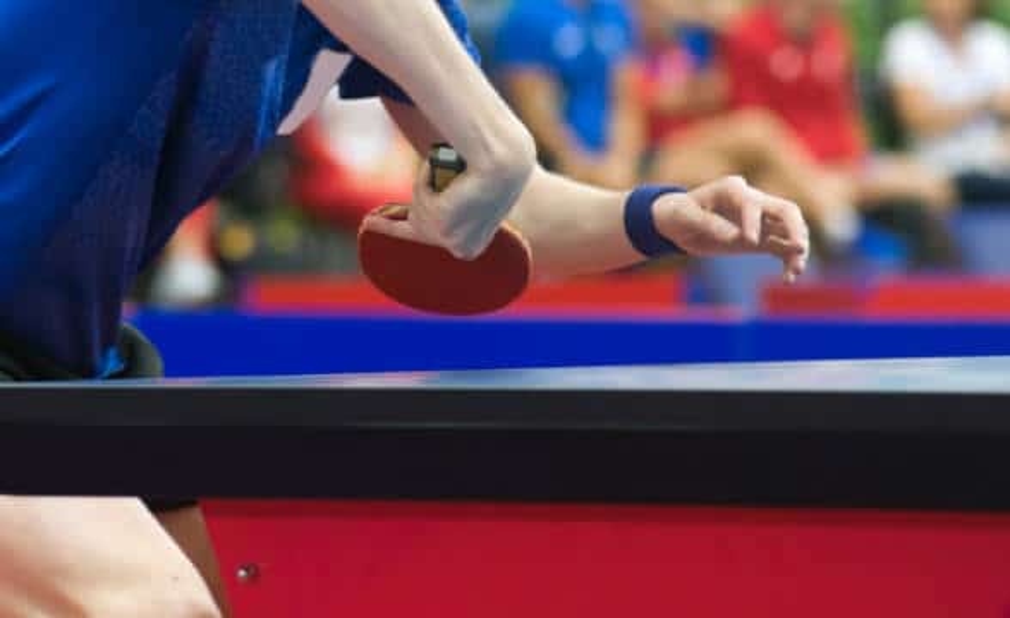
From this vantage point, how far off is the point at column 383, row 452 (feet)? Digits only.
7.0

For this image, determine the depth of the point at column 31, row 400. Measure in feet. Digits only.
7.1

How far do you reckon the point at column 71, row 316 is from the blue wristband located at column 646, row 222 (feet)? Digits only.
1.7

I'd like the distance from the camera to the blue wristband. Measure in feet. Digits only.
9.2

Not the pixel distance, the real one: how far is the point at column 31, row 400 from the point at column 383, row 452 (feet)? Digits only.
0.8

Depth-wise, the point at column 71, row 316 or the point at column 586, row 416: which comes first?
point at column 586, row 416

